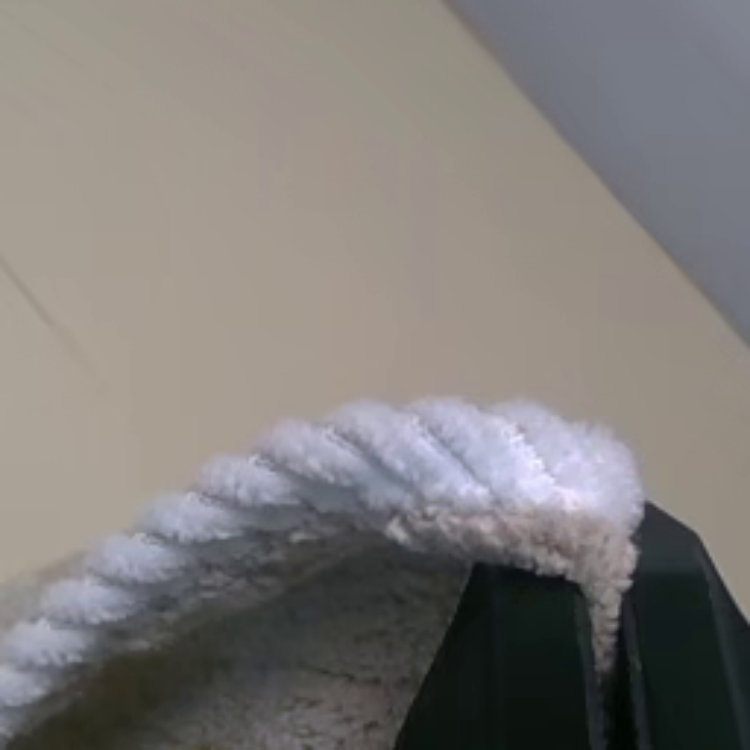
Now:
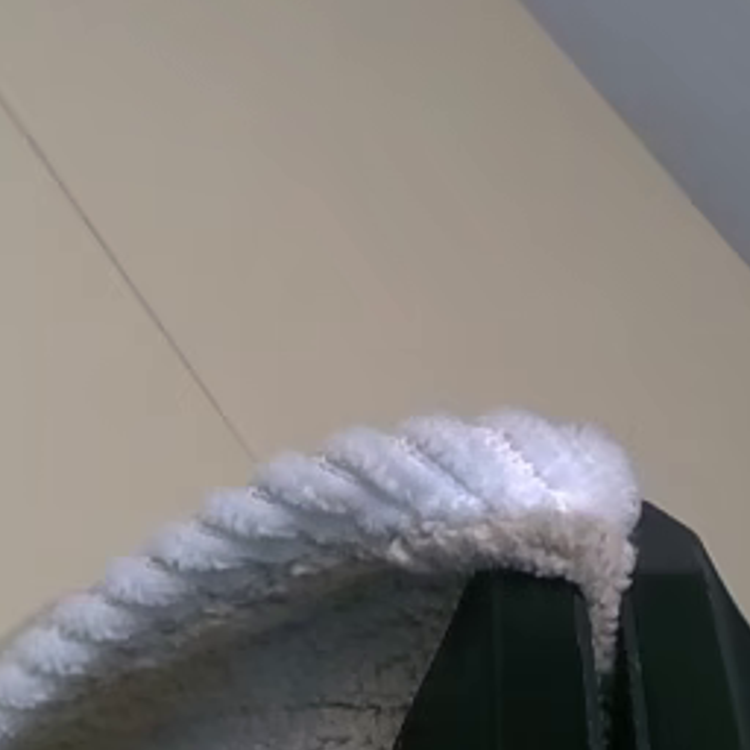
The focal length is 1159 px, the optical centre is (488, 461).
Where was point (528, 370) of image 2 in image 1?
[369, 267]
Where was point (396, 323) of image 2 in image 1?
[231, 220]
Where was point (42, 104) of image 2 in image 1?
out of view
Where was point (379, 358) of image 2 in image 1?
[213, 255]
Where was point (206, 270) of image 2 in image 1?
[25, 166]
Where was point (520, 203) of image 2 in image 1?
[358, 101]
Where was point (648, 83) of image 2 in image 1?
out of view
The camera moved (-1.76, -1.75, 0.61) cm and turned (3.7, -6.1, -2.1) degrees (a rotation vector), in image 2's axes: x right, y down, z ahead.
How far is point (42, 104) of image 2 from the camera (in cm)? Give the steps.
Same point in image 1: out of view, so can't triangulate
Estimated depth ≈ 59.6 cm
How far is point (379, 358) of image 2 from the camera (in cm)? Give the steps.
Same point in image 1: (213, 255)
Lens distortion: small
Without the rotation = (213, 255) rotated by (-3.7, 6.1, 2.1) degrees = (349, 327)
Disparity in y = 327 - 358 = -31 px
Pixels from centre = 327 - 461 = -134 px
Depth = (focal length · move down - pixels from centre · move ahead) / disparity = (1159 · (-1.75) - (-134) · 0.61) / (-31) = (-2028.25 - (-81.74)) / (-31) = -1946.51 / (-31) = 62.8 cm
